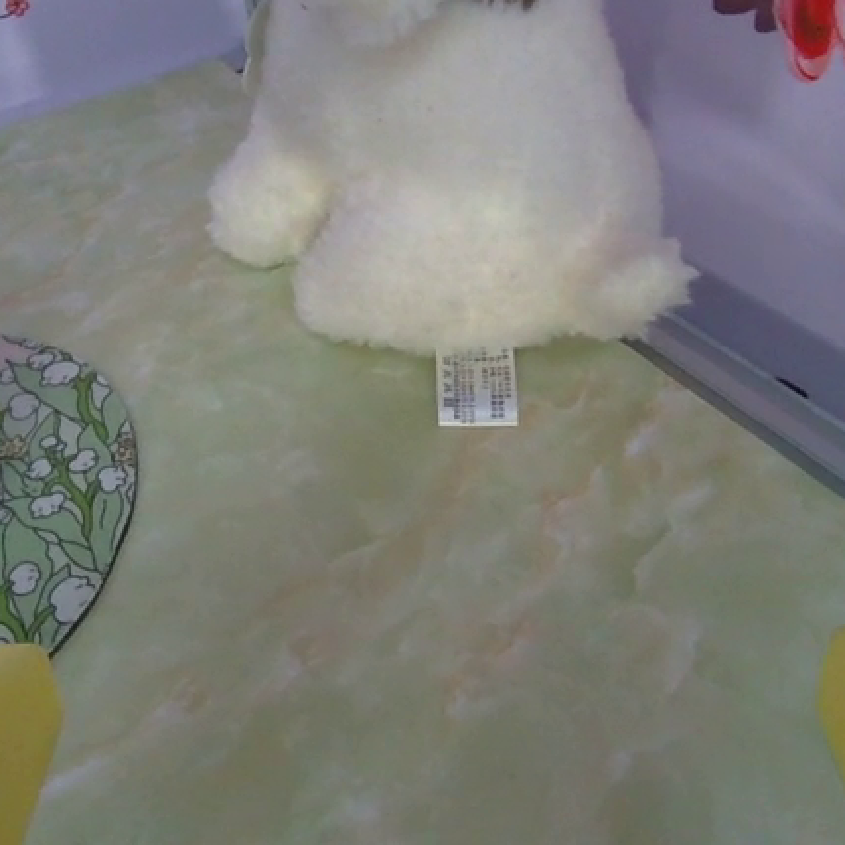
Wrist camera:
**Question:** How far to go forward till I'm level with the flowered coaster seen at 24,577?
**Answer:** 10.3 centimetres

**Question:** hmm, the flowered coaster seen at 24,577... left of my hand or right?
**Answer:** left

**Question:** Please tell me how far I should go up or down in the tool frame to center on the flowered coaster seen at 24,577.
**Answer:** down: 7.1 centimetres

